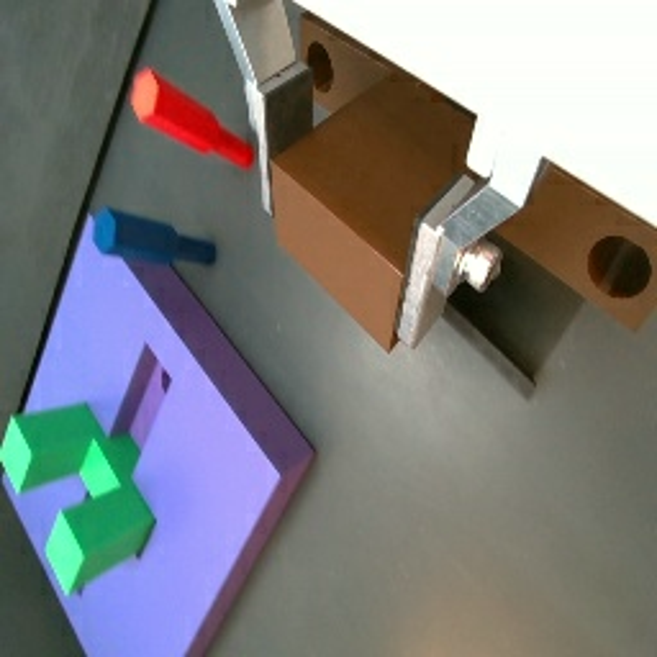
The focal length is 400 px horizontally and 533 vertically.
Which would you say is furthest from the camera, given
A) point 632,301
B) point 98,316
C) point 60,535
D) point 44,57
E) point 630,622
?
point 44,57

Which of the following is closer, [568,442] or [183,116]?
[568,442]

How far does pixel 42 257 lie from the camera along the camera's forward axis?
16.26 inches

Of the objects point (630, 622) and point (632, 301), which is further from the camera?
point (630, 622)

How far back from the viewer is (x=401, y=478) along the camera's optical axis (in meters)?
0.27

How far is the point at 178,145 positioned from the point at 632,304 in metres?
0.34

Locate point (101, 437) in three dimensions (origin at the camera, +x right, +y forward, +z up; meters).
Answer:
(-0.177, 0.322, -0.064)

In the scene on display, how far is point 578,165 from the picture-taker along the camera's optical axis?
2.56 inches

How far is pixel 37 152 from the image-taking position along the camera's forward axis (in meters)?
0.38

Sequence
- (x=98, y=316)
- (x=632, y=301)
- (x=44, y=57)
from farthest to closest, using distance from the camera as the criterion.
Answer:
(x=44, y=57)
(x=98, y=316)
(x=632, y=301)

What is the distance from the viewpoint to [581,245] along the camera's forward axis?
160 mm

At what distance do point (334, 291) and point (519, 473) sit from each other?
162 mm

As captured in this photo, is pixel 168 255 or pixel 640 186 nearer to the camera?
pixel 640 186

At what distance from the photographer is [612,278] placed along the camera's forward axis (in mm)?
165

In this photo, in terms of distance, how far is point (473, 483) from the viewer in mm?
254

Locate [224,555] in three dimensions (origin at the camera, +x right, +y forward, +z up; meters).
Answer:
(-0.066, 0.274, -0.115)

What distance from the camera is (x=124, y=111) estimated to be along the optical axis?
0.39 m

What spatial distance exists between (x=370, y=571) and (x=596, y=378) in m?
0.17

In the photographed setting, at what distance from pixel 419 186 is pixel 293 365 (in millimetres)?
180

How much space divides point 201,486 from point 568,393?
0.785ft

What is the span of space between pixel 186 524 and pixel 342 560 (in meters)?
0.12

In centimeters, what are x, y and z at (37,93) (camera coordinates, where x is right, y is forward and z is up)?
(-25.7, 36.1, 16.2)

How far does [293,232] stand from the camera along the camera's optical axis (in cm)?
16.3
